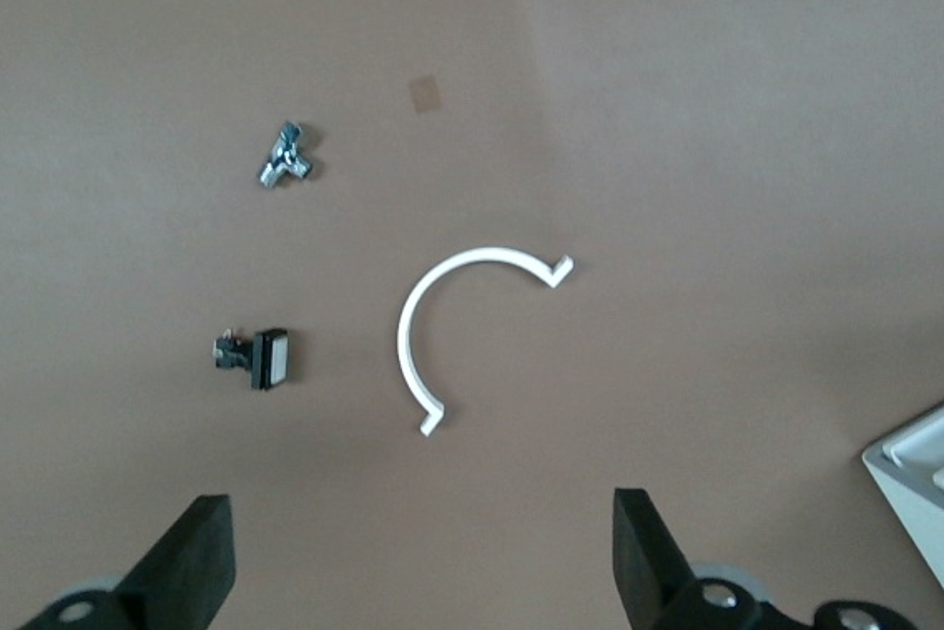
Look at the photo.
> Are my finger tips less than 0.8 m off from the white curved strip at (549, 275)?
yes
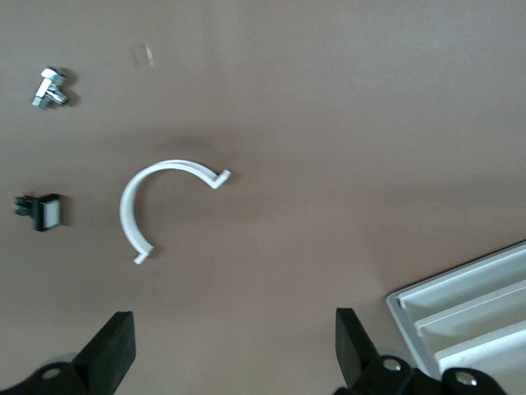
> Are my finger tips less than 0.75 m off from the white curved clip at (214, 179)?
yes
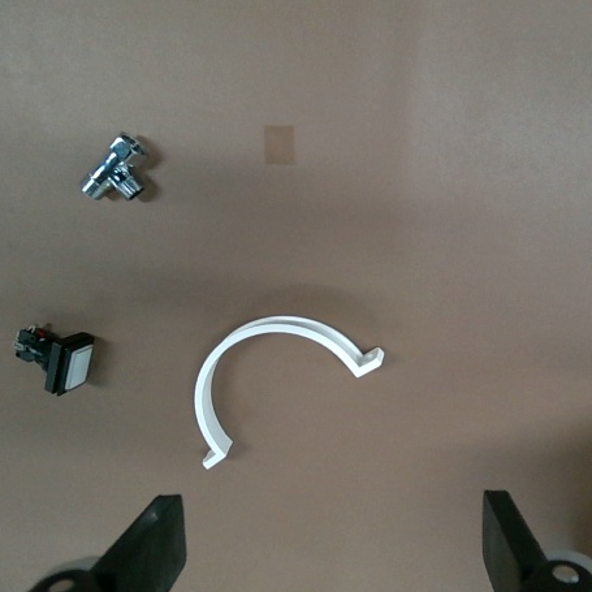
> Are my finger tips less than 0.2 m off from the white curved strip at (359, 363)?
no
